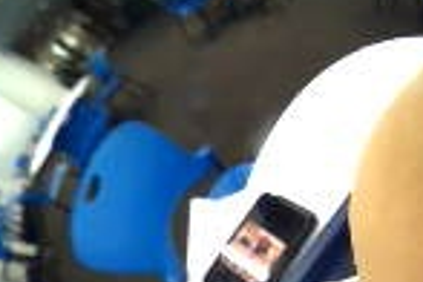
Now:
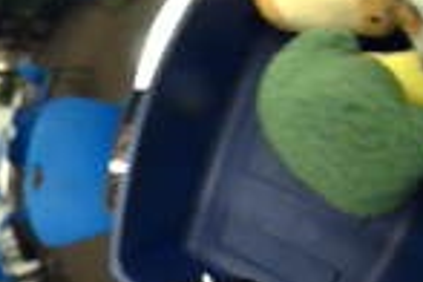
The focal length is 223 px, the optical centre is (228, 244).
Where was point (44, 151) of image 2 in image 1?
[110, 166]
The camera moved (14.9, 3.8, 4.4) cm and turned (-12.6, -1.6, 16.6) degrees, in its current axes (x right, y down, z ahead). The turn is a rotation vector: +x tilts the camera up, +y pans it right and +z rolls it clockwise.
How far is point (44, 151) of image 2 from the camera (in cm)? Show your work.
In image 1: (110, 166)
Lens distortion: too large to triangulate
Depth ≈ 51.7 cm
